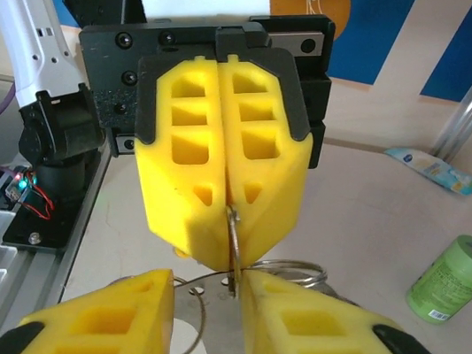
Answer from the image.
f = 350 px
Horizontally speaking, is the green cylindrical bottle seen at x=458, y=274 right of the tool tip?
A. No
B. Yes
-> B
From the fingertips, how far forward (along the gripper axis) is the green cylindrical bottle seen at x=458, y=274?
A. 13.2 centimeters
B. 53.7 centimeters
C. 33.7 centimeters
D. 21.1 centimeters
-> D
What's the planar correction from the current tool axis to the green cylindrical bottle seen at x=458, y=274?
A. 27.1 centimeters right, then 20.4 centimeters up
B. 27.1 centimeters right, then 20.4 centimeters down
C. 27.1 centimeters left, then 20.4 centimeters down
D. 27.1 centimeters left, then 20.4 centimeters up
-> B
